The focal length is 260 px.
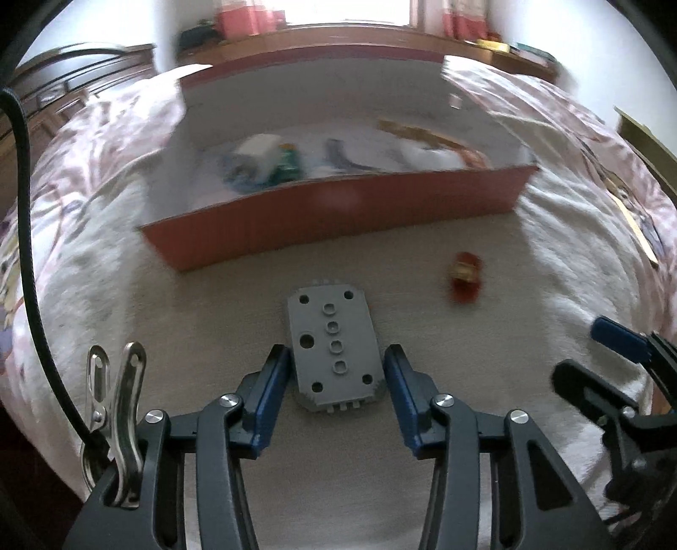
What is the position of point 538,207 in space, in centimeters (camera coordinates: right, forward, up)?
(18.9, 18.6, 7.3)

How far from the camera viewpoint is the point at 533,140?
0.832 feet

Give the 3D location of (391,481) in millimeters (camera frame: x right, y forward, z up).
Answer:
(25, 98, -95)

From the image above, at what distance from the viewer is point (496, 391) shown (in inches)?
4.60

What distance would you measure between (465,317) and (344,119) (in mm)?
232

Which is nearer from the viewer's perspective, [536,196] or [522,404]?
[522,404]

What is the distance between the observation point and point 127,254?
0.525 feet

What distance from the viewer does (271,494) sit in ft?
0.31

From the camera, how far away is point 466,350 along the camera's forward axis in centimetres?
12.9

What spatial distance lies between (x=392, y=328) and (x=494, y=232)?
11.3 centimetres

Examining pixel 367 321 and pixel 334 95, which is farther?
pixel 334 95

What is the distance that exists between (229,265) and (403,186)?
0.375 feet

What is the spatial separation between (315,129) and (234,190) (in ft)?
0.38

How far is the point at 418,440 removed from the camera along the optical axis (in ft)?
0.22

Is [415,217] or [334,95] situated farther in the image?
[334,95]

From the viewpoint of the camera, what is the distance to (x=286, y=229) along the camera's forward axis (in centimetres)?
14.4

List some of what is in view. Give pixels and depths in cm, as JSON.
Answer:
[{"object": "grey studded plate", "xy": [332, 349], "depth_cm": 11.8}]

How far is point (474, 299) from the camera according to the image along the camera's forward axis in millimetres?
134
